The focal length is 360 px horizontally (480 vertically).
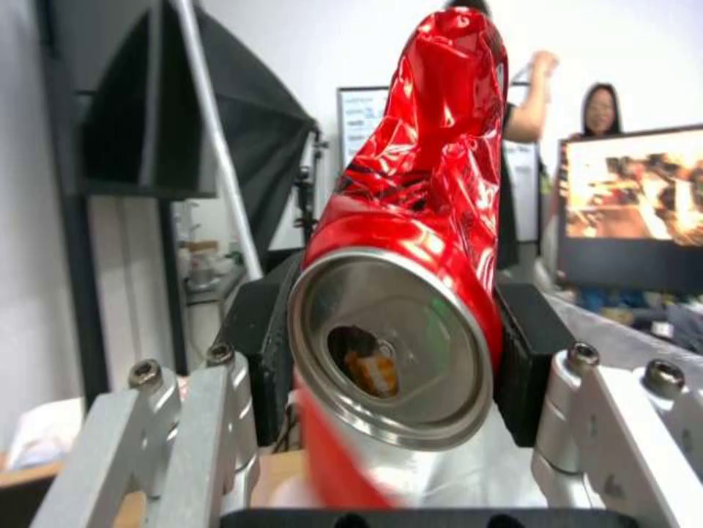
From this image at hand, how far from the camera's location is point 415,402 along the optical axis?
10.9 centimetres

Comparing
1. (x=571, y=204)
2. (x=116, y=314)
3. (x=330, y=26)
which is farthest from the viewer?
(x=330, y=26)

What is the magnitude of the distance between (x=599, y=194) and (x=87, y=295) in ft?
4.38

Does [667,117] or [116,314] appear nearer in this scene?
[116,314]

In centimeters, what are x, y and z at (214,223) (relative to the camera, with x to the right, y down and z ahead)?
(-92.0, -20.9, 234.1)

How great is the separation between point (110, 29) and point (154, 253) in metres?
0.55

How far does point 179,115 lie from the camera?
1.01m

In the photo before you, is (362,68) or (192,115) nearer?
(192,115)

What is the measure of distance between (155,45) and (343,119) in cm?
158.3

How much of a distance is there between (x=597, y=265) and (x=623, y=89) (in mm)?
2387

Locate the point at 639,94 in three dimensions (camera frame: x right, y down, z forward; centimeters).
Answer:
(221.0, -99.1, 269.8)

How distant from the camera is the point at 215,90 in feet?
3.42

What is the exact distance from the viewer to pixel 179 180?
1018mm

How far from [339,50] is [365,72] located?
0.704 ft

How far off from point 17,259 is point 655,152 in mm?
1534

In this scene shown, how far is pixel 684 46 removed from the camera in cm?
267.0

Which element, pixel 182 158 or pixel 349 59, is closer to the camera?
pixel 182 158

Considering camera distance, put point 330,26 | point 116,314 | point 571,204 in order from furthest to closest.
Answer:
point 330,26 > point 571,204 > point 116,314

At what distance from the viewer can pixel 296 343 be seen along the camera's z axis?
0.10 m

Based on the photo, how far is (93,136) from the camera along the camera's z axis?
2.261ft

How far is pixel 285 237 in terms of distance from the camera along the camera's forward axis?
8.649 feet

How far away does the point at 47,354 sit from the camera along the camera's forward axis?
72.6 cm

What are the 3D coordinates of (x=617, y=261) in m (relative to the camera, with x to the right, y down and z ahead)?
(0.781, -0.009, 1.034)
